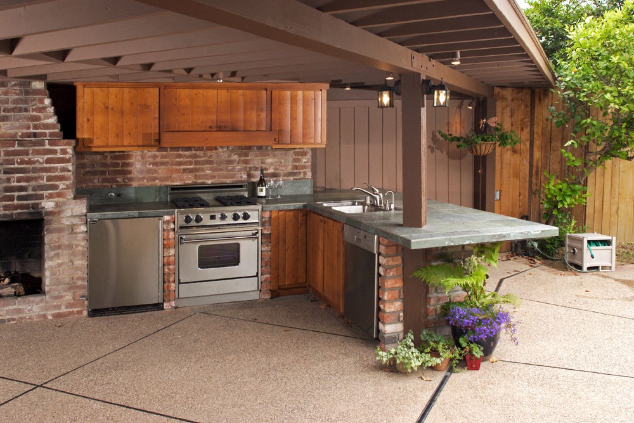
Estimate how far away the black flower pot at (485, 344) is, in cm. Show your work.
Edges: (451, 330), (499, 339)
True size ≈ 34.0 cm
Apparent size = √((499 − 451)² + (339 − 330)²) = 49 px
Focal length ≈ 600 px
Distance from the camera = focal length × true size ÷ apparent size = 600 × 34.0 ÷ 49 = 416.3 cm
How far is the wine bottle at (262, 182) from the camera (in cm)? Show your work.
Edges: (261, 168), (261, 197)
True size ≈ 30.8 cm
Apparent size = 197 − 168 = 29 px
Distance from the camera = focal length × true size ÷ apparent size = 600 × 30.8 ÷ 29 = 637.2 cm
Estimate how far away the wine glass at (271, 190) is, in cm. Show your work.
Edges: (271, 178), (271, 199)
True size ≈ 21.6 cm
Apparent size = 199 − 178 = 21 px
Distance from the camera = focal length × true size ÷ apparent size = 600 × 21.6 ÷ 21 = 617.1 cm
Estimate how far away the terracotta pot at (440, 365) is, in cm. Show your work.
Edges: (431, 366), (449, 366)
True size ≈ 11.7 cm
Apparent size = 449 − 431 = 18 px
Distance from the camera = focal length × true size ÷ apparent size = 600 × 11.7 ÷ 18 = 390.0 cm
